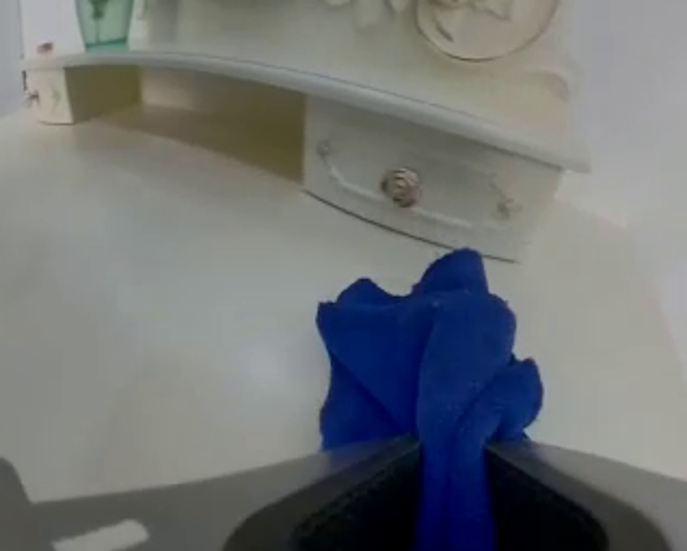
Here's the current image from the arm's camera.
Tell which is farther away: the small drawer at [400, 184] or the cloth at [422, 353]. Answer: the small drawer
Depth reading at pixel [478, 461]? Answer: 87 mm
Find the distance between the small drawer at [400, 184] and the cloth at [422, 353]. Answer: 116 mm
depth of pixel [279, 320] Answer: 176 mm
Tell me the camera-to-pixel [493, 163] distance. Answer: 159 mm
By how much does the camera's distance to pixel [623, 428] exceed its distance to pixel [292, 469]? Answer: 29 mm
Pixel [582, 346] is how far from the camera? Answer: 151 mm
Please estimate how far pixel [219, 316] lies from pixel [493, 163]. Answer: 169 mm
